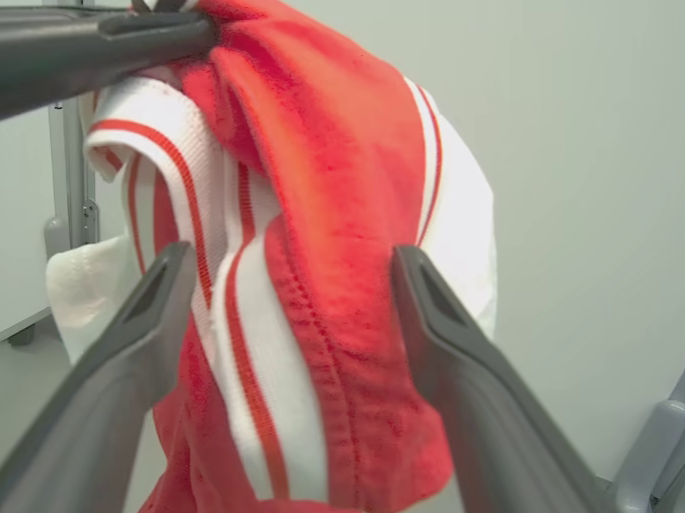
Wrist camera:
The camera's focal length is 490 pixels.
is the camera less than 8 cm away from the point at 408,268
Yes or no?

no

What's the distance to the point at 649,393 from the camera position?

69.8 cm

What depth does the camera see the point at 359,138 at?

12.8 cm

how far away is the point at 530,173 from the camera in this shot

64.3 cm

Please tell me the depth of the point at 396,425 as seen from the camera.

12.4 cm

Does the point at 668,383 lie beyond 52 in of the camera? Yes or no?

no

